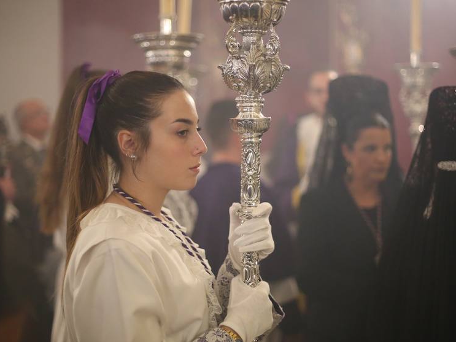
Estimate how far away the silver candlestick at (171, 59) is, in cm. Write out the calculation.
Edges: (133, 35), (194, 91)
Actual span ≈ 30.1 cm
Apparent span = √((194 − 133)² + (91 − 35)²) = 83 px
Focal length ≈ 640 px
Distance = focal length × actual span / apparent span = 640 × 30.1 / 83 = 232.1 cm
